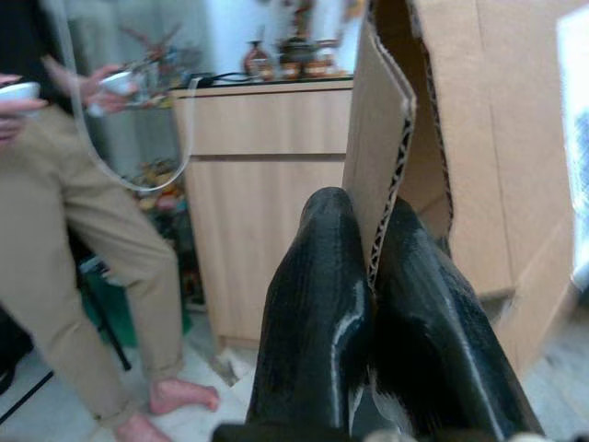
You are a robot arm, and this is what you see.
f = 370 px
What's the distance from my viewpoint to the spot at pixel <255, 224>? About 106.5 centimetres.
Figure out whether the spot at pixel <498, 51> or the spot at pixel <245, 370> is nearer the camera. The spot at pixel <498, 51>.
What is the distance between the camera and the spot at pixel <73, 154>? About 84.0 centimetres.
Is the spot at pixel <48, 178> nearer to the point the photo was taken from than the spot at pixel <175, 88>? Yes.
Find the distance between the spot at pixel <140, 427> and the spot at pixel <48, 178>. About 66.8 centimetres.
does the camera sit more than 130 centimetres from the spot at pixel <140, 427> No.
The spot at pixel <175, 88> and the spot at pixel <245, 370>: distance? About 92.3 centimetres.
